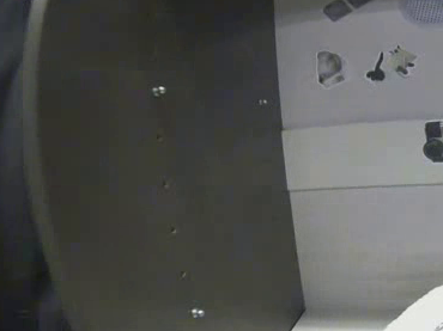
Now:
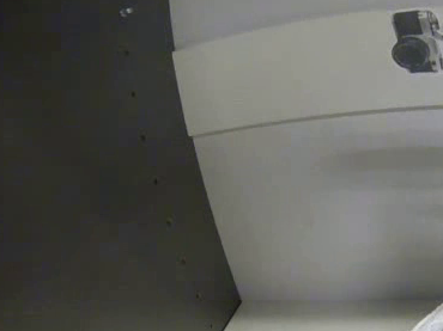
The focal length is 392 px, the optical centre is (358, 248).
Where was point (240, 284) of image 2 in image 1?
[306, 296]
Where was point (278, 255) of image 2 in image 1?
[336, 276]
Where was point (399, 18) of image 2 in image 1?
[428, 126]
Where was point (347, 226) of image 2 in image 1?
[386, 258]
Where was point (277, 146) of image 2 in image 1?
[345, 202]
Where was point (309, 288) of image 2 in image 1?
[354, 301]
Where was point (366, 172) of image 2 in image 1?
[401, 223]
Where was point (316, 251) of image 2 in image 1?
[363, 274]
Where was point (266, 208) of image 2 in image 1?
[332, 243]
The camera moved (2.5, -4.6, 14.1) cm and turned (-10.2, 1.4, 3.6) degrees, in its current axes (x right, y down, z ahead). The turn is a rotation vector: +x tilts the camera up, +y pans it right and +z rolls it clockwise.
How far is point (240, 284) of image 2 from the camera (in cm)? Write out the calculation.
In image 1: (306, 296)
Lens distortion: too large to triangulate
Depth ~ 31.7 cm
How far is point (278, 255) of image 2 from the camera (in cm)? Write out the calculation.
In image 1: (336, 276)
Lens distortion: small
Corrected for the turn = (336, 276) rotated by (10.2, -1.4, -3.6) degrees = (326, 208)
Parallax in x = 326 - 278 = 48 px
Pixels from centre = 326 - 358 = -32 px
Depth = (focal length * move right - pixels from centre * move ahead) / parallax = (392 * 2.5 - (-32) * 14.1) / 48 = (980 - (-451.2)) / 48 = 1431.2 / 48 = 29.8 cm
